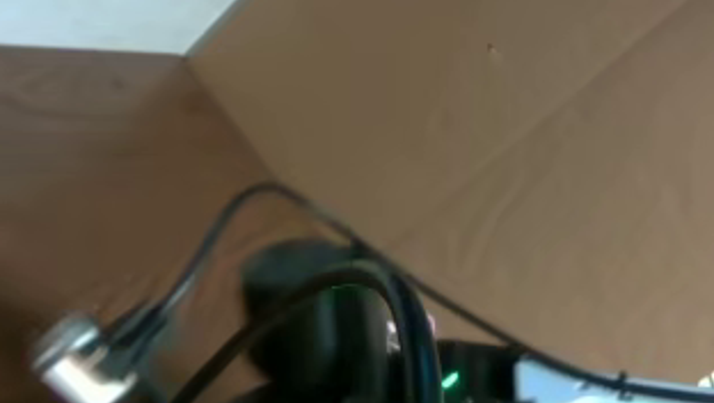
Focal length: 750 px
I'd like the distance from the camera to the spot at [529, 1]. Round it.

The depth is 95 cm.

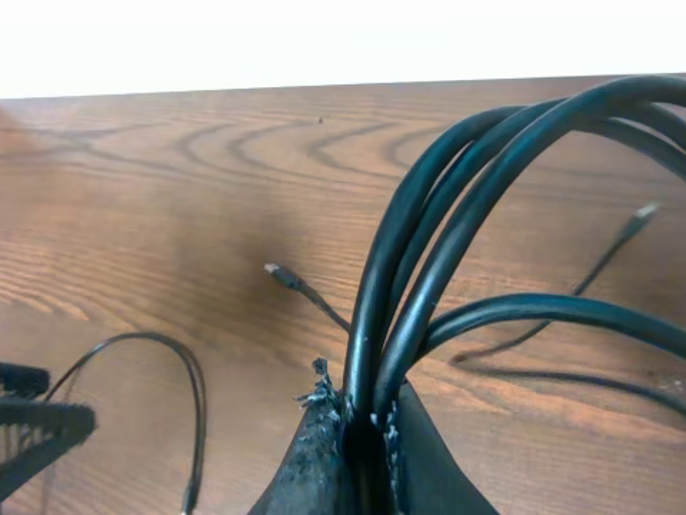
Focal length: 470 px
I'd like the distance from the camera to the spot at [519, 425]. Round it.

The depth is 34 cm.

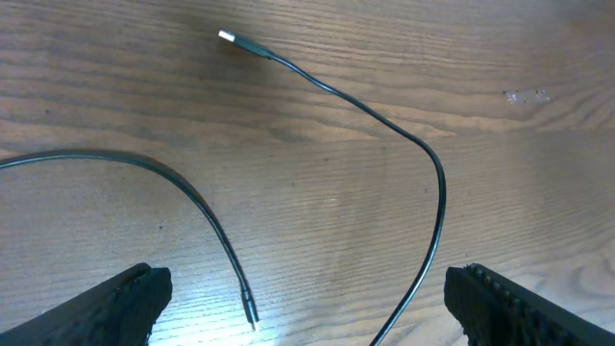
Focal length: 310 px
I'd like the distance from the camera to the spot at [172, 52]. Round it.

The depth is 24 cm.

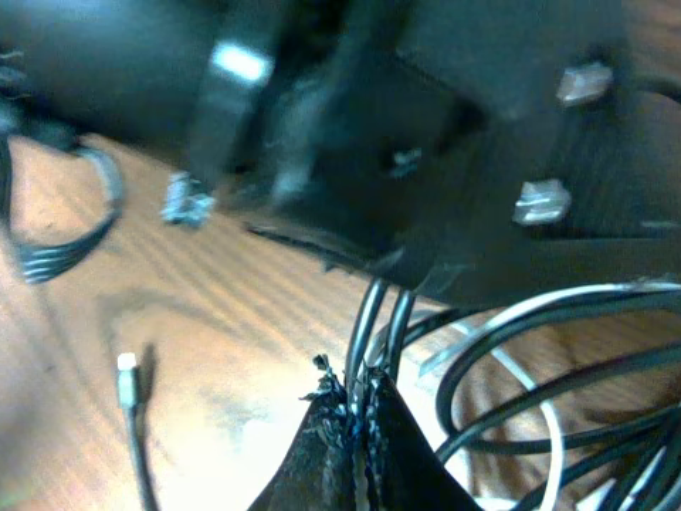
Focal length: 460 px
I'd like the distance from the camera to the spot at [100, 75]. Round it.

The depth is 6 cm.

